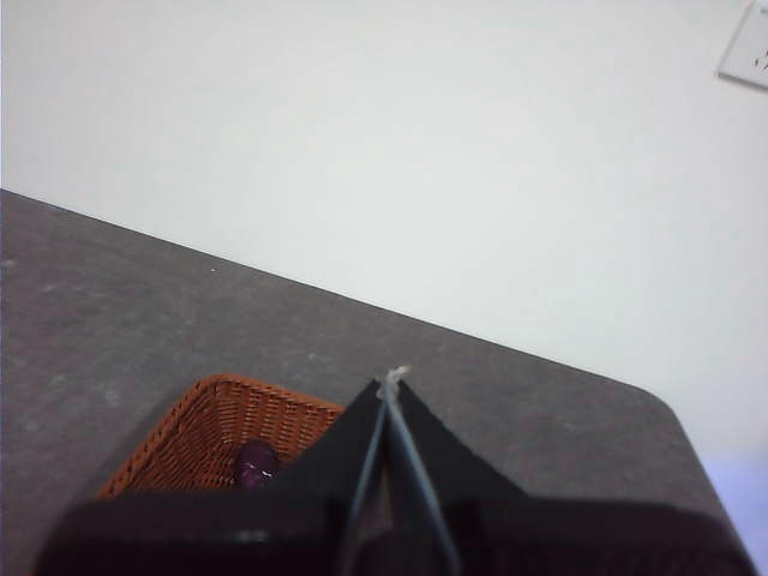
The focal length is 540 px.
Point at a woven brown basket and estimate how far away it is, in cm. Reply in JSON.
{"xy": [228, 408], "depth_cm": 53.3}
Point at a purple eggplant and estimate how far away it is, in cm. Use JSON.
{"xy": [257, 462], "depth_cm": 46.1}
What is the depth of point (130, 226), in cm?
90.1
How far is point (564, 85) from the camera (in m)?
0.715
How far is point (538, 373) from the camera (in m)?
0.833
